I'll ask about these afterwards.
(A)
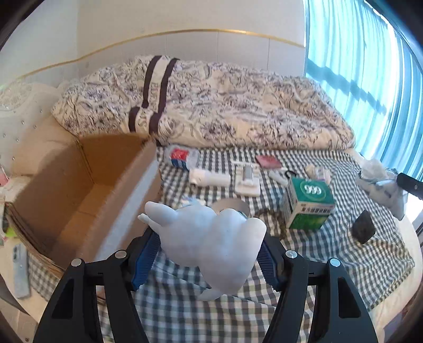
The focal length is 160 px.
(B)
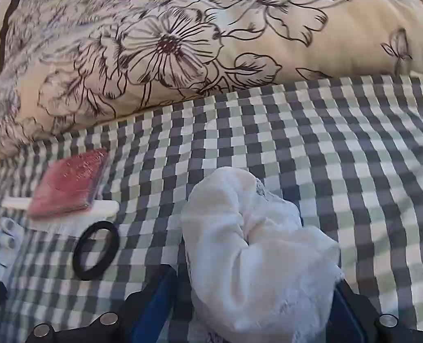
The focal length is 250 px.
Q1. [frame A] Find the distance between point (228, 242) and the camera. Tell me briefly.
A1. It's roughly 7.7 cm from the lens.

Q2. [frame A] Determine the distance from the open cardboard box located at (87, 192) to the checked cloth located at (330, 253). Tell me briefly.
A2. Close to 59.8 cm.

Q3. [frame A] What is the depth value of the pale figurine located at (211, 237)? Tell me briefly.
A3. 8.1 cm or so.

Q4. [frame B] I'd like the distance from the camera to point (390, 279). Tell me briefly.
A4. Estimated at 8.4 cm.

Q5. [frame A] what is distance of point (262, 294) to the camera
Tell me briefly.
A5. I'd say 19.5 cm.

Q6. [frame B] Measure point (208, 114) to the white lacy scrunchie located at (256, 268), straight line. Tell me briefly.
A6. ~13.8 cm

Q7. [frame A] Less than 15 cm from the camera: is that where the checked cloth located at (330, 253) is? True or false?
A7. false

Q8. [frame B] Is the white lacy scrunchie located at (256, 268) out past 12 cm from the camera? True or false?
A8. false

